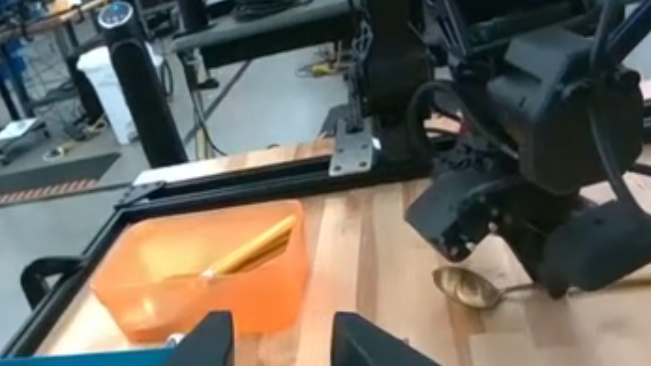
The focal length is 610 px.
Checking: how far is point [325, 323] from my camera right now? Approximately 52 cm
Tell me how far into the scene point [64, 89] sits, measured from the camera. Approximately 501 cm
Tell me whether point [323, 357] is closer to the camera than point [128, 87]. Reply YES or NO. YES
